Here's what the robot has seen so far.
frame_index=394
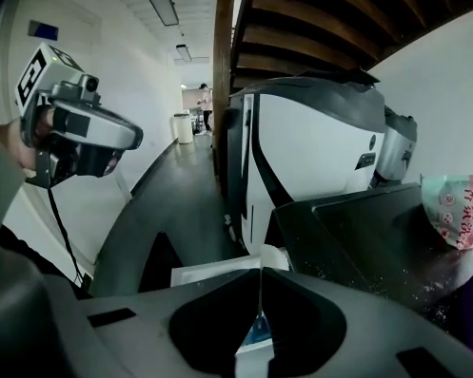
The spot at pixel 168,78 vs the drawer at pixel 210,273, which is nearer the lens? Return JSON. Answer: {"result": "drawer at pixel 210,273"}
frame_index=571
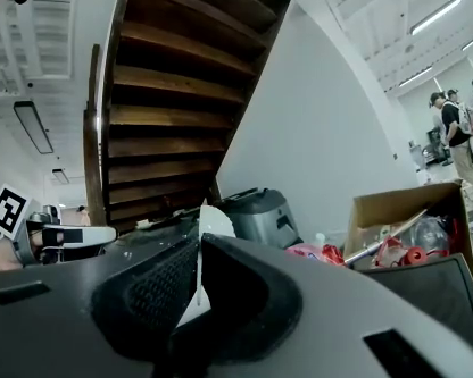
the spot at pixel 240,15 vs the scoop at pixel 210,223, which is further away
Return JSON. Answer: {"result": "spot at pixel 240,15"}
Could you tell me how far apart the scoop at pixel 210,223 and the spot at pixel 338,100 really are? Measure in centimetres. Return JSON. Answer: {"result_cm": 143.4}
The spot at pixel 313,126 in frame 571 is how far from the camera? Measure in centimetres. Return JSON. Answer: {"result_cm": 128.7}
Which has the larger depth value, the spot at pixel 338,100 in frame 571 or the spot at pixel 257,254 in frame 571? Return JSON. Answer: {"result": "spot at pixel 338,100 in frame 571"}
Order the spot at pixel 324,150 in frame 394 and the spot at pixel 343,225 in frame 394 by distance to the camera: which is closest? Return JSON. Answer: {"result": "spot at pixel 343,225 in frame 394"}
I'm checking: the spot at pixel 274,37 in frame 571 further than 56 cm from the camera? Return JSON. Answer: {"result": true}
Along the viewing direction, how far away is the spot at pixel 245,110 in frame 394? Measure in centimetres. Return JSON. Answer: {"result_cm": 51.1}
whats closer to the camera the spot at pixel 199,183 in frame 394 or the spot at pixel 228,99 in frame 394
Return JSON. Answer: {"result": "spot at pixel 228,99 in frame 394"}
